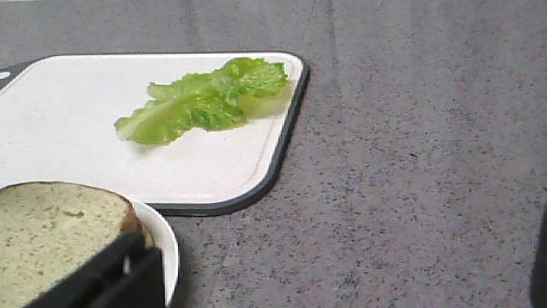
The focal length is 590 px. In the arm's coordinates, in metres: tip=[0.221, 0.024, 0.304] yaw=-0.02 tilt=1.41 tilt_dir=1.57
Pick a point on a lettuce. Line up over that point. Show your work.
Lettuce: at (202, 99)
Spot straight below the gripper: below the picture
Gap right in the picture ≈ -0.140 m
Gap up in the picture ≈ 0.370 m
Picture right, in the arm's axes = (cos(yaw), sin(yaw)) = (cos(-0.02), sin(-0.02)) = (1.000, -0.020)
Picture up, in the arm's axes = (-sin(yaw), cos(yaw)) = (0.020, 1.000)
Move = gap right × picture right + gap up × picture up = -0.140 × (1.000, -0.020) + 0.370 × (0.020, 1.000) = (-0.133, 0.373) m
New position = tip + move = (0.221, 0.024) + (-0.133, 0.373) = (0.088, 0.397) m
Length of the move = √((-0.133)² + 0.373²) = 0.396 m
Lined up before the move (within 0.02 m)? 0.396 ≥ 0.02, so no
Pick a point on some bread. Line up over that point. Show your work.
Bread: at (38, 231)
Spot straight below the gripper: below the picture
Gap right in the picture ≈ -0.203 m
Gap up in the picture ≈ 0.193 m
Picture right, in the arm's axes = (cos(yaw), sin(yaw)) = (cos(-0.02), sin(-0.02)) = (1.000, -0.020)
Picture up, in the arm's axes = (-sin(yaw), cos(yaw)) = (0.020, 1.000)
Move = gap right × picture right + gap up × picture up = -0.203 × (1.000, -0.020) + 0.193 × (0.020, 1.000) = (-0.199, 0.197) m
New position = tip + move = (0.221, 0.024) + (-0.199, 0.197) = (0.022, 0.221) m
Length of the move = √((-0.199)² + 0.197²) = 0.280 m
Lined up before the move (within 0.02 m)? 0.280 ≥ 0.02, so no
